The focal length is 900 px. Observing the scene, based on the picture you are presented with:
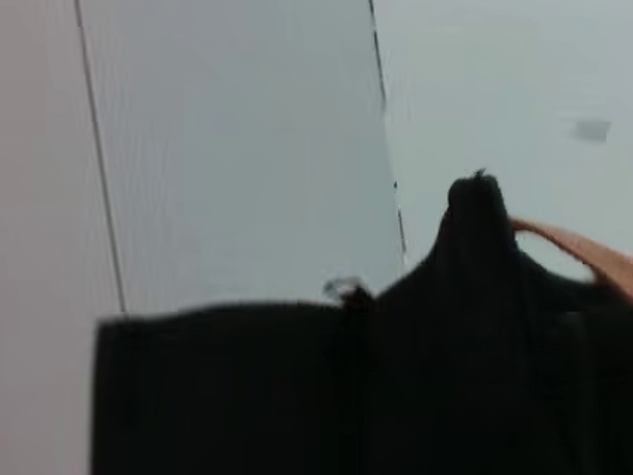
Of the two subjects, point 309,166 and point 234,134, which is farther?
point 309,166

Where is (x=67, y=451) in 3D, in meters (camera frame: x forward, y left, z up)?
(0.559, 0.148, -0.128)

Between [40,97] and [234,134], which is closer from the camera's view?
[40,97]

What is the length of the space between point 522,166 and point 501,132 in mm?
39

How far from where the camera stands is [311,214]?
0.827 metres

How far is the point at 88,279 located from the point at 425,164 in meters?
0.426

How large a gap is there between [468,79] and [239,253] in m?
0.312

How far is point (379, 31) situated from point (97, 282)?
0.446 metres

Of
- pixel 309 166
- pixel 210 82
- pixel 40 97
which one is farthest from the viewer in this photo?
pixel 309 166

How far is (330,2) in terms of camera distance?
861 mm

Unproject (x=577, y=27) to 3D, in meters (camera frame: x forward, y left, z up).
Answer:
(0.834, -0.244, 0.197)

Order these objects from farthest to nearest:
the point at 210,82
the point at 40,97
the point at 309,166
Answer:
the point at 309,166 → the point at 210,82 → the point at 40,97

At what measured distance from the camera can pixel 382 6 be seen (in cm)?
90.1

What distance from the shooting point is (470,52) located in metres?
0.875

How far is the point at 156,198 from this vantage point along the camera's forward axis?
24.99 inches

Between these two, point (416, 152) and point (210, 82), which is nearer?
point (210, 82)

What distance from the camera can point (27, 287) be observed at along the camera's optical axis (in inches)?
21.02

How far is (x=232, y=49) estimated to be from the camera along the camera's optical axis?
2.370ft

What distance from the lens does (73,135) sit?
566 mm

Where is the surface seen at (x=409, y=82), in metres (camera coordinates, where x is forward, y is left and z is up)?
(0.900, -0.093, 0.156)

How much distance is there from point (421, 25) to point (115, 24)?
1.251ft

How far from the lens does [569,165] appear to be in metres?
0.851

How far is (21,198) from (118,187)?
8.1 cm
